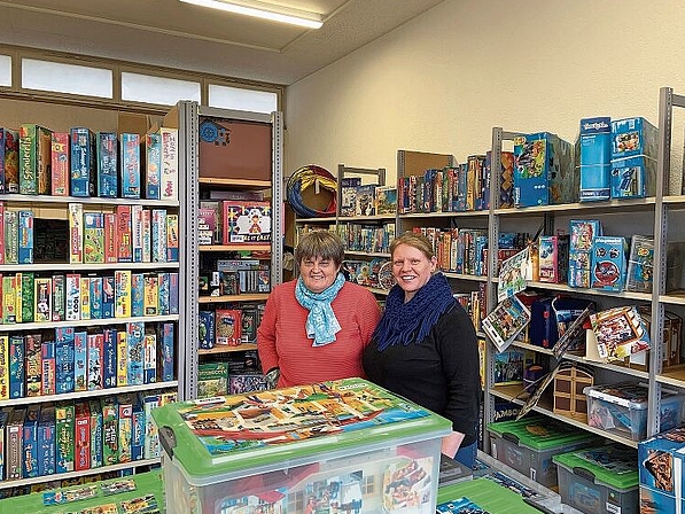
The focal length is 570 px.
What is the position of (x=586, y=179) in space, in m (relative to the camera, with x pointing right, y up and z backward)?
(1.10, 0.35, -2.55)

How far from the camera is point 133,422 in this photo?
276cm

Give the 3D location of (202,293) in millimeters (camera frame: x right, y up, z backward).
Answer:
(-731, -189, -2963)

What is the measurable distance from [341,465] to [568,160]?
2.47m

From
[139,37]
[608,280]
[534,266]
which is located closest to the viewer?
[608,280]

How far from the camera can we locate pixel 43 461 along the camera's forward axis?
2578 mm

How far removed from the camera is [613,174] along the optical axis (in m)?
2.47

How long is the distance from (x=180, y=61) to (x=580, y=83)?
14.4 feet

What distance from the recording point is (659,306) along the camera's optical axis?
2332 mm

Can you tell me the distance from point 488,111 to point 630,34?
42.3 inches

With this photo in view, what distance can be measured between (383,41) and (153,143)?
3.00 meters

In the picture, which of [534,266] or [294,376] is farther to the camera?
[534,266]

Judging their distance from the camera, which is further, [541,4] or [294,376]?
[541,4]

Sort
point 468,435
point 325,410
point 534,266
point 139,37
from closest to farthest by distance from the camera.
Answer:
point 325,410 → point 468,435 → point 534,266 → point 139,37

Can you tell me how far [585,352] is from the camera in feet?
8.91

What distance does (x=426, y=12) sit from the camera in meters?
4.48

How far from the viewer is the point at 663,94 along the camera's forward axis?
2293mm

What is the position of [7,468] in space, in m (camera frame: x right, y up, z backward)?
(-1.49, -0.94, -2.52)

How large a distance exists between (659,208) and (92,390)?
263cm

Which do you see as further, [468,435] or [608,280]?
[608,280]

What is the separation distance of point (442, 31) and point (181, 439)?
4028mm

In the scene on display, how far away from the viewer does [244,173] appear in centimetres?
300

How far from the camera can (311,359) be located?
224 cm
